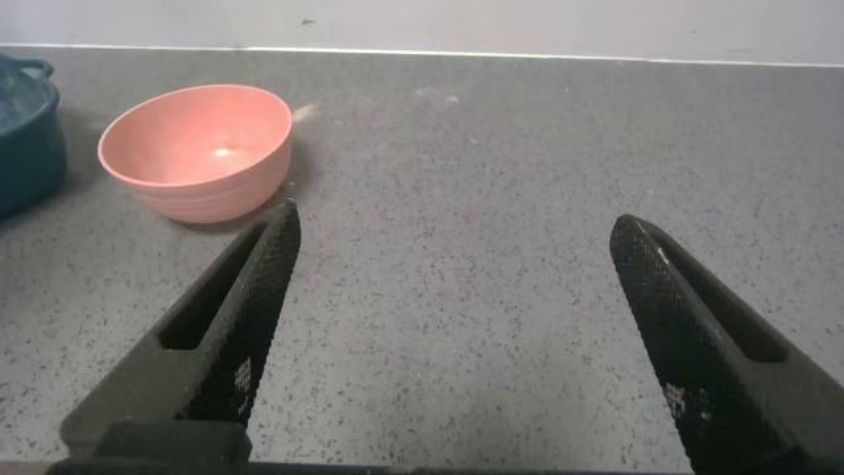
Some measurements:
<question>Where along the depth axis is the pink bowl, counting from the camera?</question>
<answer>About 40.1 centimetres.</answer>
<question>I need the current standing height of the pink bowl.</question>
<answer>It's 6.7 centimetres tall.</answer>
